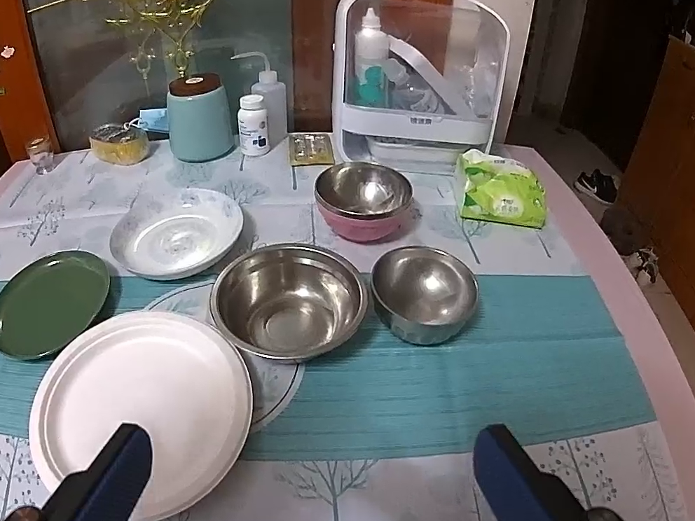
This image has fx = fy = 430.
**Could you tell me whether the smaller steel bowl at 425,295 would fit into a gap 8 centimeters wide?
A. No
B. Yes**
A.

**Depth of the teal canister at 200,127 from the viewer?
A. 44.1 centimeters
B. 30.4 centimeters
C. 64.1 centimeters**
C.

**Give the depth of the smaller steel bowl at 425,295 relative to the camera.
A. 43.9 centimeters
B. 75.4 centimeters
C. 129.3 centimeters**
A.

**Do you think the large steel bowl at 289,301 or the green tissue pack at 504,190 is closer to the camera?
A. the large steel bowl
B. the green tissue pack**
A.

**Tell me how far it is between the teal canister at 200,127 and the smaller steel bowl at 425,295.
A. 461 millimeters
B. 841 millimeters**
A.

